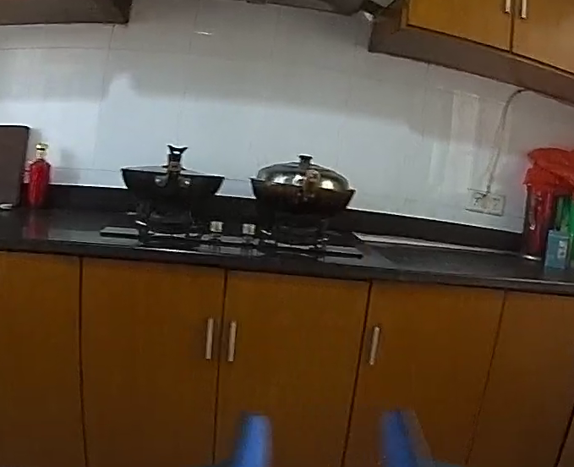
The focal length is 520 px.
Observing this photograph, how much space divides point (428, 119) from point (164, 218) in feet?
3.40

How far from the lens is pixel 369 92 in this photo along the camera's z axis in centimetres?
184.4

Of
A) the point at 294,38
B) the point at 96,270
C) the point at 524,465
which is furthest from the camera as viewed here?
the point at 294,38

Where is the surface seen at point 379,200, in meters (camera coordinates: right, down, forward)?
(0.336, -0.122, 1.888)

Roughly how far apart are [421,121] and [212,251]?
1015mm

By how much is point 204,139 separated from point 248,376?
86.5 centimetres

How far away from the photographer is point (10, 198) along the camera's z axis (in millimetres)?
1646

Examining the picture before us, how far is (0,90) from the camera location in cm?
168.5

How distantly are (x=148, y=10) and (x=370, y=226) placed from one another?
44.86 inches

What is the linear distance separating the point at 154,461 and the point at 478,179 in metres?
1.53

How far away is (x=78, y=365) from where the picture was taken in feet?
4.15

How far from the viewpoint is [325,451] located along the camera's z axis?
138.3cm

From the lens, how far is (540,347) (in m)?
1.42

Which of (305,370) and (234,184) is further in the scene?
(234,184)

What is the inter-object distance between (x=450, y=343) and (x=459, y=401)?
0.19m

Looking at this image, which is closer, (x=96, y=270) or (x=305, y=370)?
(x=96, y=270)

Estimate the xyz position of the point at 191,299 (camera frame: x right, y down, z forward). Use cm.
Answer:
(-24.0, 16.0, 128.1)

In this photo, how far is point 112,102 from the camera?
5.712 feet

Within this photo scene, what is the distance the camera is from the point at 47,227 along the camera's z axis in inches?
54.37

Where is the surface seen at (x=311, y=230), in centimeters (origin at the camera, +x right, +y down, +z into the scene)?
(7.4, -0.9, 156.9)

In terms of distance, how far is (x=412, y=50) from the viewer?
1716 millimetres

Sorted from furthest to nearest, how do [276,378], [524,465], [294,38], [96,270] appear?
[294,38]
[524,465]
[276,378]
[96,270]

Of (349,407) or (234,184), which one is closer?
(349,407)
